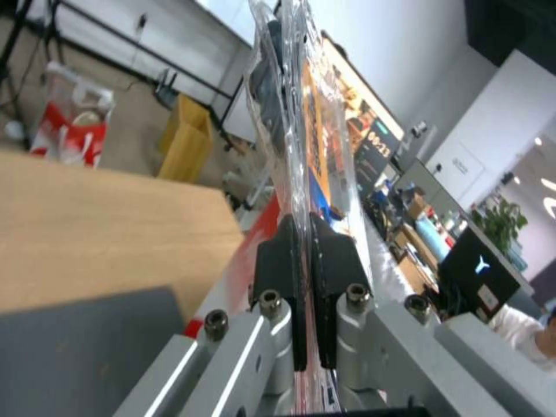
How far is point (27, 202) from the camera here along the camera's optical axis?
1.426ft

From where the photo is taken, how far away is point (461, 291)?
4.587 feet

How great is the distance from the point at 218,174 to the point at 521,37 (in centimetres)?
513.7

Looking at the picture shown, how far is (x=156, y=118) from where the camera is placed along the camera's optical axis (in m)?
2.426

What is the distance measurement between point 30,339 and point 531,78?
6135 mm

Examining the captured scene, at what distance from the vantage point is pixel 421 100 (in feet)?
17.579

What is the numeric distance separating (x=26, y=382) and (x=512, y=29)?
20.894 ft

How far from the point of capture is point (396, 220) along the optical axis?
2.284m

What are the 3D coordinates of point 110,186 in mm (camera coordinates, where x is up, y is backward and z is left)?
(37, -568, 337)

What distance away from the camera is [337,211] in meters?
0.166

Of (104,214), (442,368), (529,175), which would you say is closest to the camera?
(442,368)

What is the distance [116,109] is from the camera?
2.112 metres

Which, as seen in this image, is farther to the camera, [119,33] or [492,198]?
[492,198]

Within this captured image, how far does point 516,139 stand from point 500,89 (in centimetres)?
69.4

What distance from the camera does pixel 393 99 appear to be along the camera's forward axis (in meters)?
4.807

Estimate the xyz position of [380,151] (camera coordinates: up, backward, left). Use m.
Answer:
(0.224, -1.423, -0.526)

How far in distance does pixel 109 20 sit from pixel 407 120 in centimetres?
502.9

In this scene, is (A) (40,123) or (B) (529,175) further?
(B) (529,175)

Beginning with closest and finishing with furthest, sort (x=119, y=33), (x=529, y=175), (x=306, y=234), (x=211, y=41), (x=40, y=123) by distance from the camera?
(x=306, y=234)
(x=40, y=123)
(x=119, y=33)
(x=211, y=41)
(x=529, y=175)

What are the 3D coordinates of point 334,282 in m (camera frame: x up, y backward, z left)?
(-0.020, -0.107, -0.022)

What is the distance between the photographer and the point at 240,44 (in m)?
3.052

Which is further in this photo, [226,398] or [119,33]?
[119,33]

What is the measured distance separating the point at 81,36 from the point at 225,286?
2.610m
